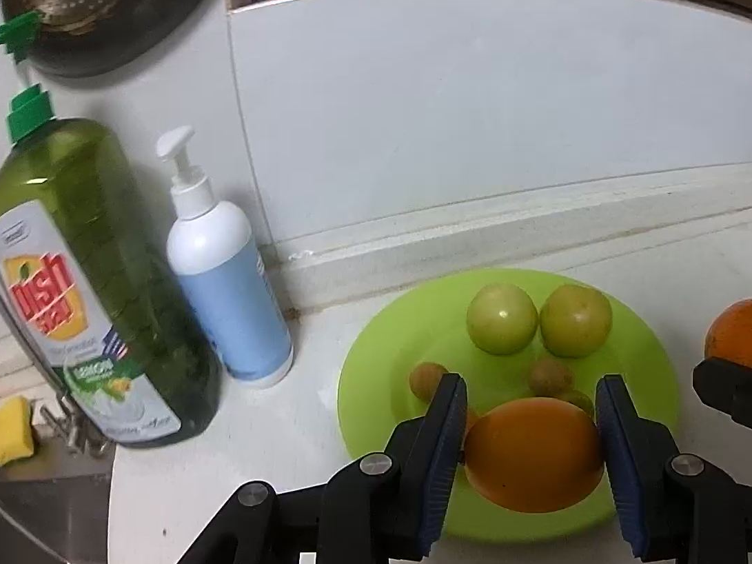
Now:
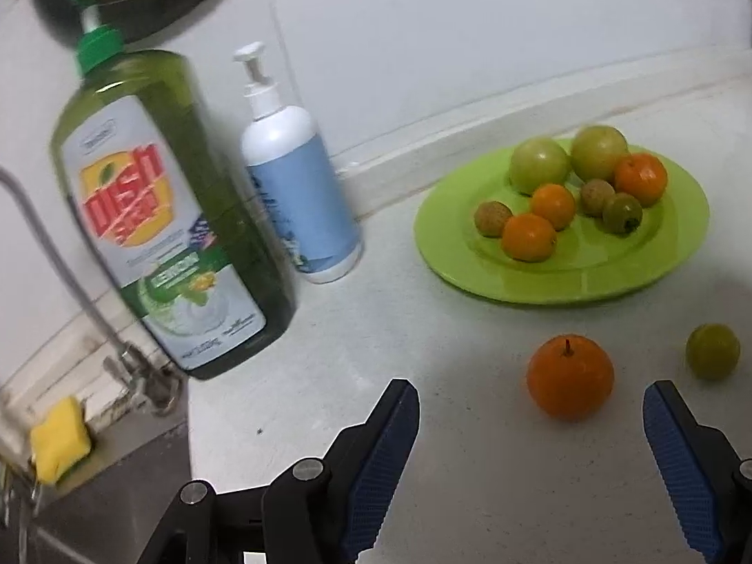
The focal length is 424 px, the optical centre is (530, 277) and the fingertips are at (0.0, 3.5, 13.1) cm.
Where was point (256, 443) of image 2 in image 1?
[159, 543]
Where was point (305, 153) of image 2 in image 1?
[231, 268]
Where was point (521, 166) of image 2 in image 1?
[475, 321]
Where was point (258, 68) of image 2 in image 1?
[187, 160]
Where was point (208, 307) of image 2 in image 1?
[126, 405]
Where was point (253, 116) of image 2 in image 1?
[179, 215]
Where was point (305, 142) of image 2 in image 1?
[232, 255]
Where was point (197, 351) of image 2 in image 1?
[119, 431]
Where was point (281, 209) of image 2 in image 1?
[206, 318]
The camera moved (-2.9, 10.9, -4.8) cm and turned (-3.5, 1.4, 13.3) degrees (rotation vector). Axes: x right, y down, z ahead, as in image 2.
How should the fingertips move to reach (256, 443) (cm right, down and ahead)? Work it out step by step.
Match in image 1: (159, 543)
Lens distortion: too large to triangulate
Estimated depth ≈ 20.0 cm
Right of the camera ≈ -16.3 cm
Down from the camera ≈ 9.9 cm
Offset = (right, down, depth) - fingertips = (-16.3, 9.9, 20.0) - (0.0, 3.5, 13.1) = (-16.3, 6.4, 6.9) cm
If I closed now, would that point be between the fingertips? no
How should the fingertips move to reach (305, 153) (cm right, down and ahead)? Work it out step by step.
Match in image 1: (231, 268)
Lens distortion: too large to triangulate
Estimated depth ≈ 24.6 cm
Right of the camera ≈ -15.1 cm
Down from the camera ≈ -8.3 cm
Offset = (right, down, depth) - fingertips = (-15.1, -8.3, 24.6) - (0.0, 3.5, 13.1) = (-15.1, -11.8, 11.5) cm
If I closed now, would that point be between the fingertips? no
